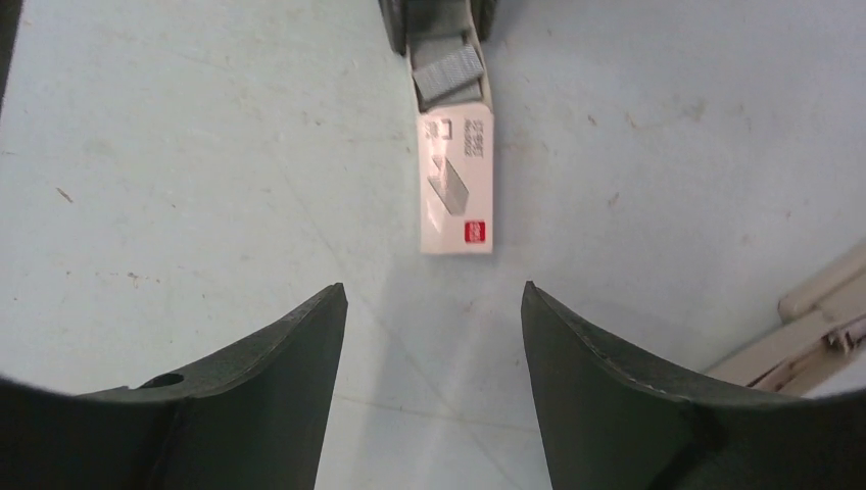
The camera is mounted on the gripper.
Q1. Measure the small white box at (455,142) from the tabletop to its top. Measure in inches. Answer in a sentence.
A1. As it sits, the small white box at (455,142) is 1 in tall.

